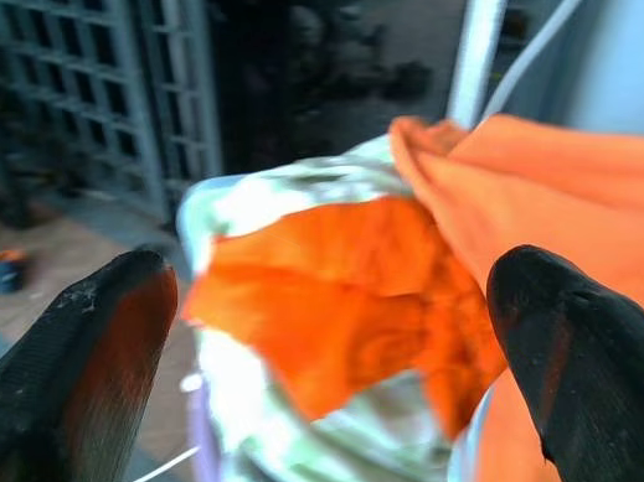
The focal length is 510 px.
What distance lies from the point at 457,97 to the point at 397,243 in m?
0.735

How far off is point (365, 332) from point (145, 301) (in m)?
0.167

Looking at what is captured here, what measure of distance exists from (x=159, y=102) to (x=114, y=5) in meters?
0.207

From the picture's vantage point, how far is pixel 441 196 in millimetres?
287

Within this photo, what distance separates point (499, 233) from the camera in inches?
10.88

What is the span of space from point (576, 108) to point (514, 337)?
2.596 feet

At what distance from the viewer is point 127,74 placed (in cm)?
108.1

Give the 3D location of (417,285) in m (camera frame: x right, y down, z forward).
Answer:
(0.048, 0.022, 0.256)

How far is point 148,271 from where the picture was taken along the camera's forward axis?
3.54 inches

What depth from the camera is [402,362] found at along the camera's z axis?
0.241 meters

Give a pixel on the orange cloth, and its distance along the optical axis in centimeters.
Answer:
(336, 294), 25.4 centimeters

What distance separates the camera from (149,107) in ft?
3.655

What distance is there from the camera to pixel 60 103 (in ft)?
4.279

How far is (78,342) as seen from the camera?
6.5cm

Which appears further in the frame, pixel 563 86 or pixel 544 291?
pixel 563 86

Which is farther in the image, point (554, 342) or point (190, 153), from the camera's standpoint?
point (190, 153)

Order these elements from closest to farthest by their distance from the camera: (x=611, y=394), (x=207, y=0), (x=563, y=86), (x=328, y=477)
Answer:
(x=611, y=394) → (x=328, y=477) → (x=563, y=86) → (x=207, y=0)

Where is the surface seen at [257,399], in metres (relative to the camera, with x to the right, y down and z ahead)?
(-0.033, 0.080, 0.252)
